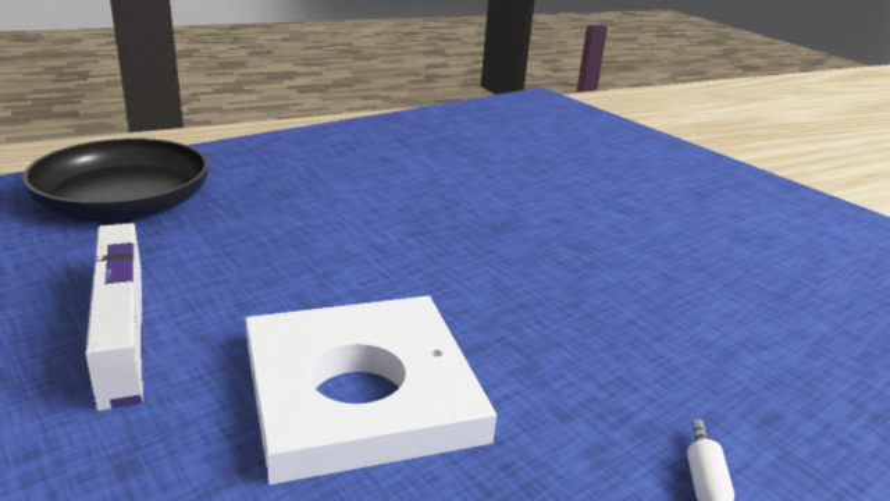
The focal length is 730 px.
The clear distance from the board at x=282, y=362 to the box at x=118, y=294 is 3.5 centimetres.
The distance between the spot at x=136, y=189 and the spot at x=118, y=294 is 13.9 centimetres.
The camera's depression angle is 28°.
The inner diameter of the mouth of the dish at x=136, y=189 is 8.1 centimetres.
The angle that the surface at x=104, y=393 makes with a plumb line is 0°.
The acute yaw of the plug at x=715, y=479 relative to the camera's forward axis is 6°.
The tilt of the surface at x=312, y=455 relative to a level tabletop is 90°.
